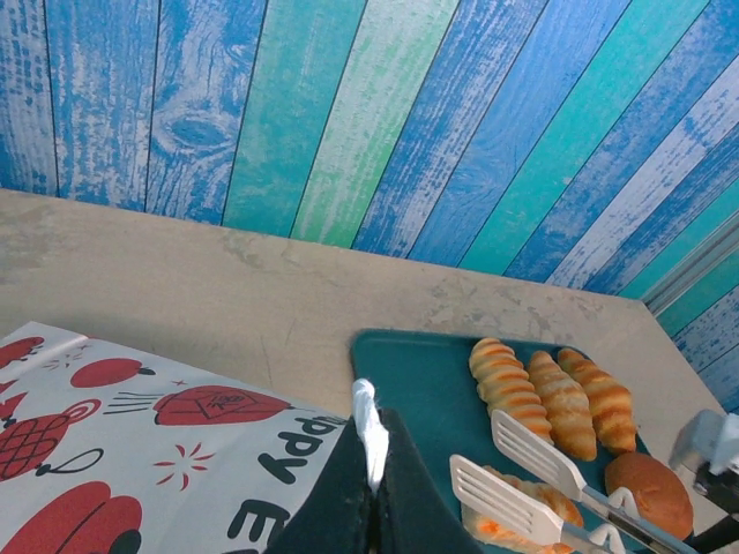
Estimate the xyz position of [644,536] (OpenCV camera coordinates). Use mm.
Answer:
(181, 171, 295)

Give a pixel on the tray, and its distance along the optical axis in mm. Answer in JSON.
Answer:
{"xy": [422, 387], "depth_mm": 515}

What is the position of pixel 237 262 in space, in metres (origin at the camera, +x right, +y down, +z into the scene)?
(-0.165, -0.018, 0.553)

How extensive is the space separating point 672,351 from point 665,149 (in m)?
0.36

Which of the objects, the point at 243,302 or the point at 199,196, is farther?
the point at 199,196

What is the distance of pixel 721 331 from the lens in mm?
798

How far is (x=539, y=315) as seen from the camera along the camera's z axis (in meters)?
0.71

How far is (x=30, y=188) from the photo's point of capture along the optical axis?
526mm

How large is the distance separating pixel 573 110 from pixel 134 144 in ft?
1.80

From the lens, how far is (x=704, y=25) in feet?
1.76

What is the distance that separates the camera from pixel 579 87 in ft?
1.86

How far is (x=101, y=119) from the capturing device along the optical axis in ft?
1.60

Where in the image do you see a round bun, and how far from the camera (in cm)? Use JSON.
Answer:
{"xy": [652, 491], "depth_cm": 47.1}

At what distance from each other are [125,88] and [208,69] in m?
0.09

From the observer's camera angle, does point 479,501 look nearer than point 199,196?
Yes

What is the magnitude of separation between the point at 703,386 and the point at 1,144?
1.05 m

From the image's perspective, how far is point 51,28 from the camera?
42.5 cm

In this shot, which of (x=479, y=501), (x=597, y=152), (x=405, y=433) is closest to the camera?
(x=405, y=433)

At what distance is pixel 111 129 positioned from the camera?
499mm
